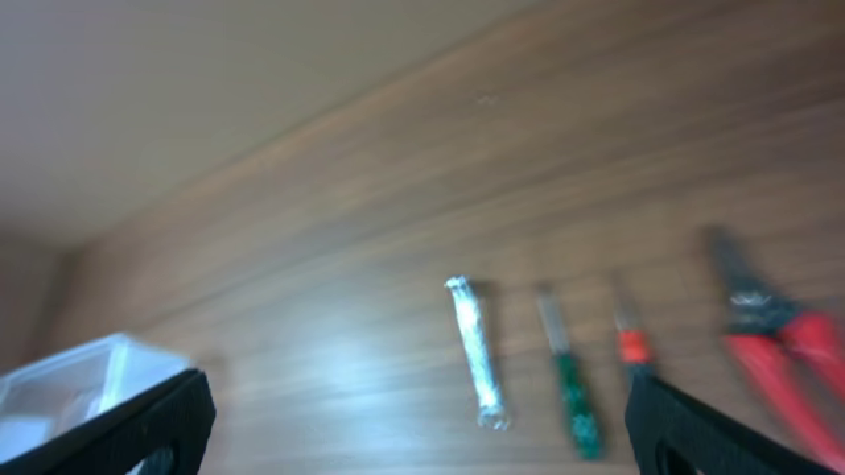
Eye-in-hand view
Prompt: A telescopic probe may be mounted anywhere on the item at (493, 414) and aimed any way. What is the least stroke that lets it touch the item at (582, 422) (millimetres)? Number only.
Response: 46

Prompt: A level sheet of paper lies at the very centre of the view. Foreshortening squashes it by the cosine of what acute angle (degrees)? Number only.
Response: 38

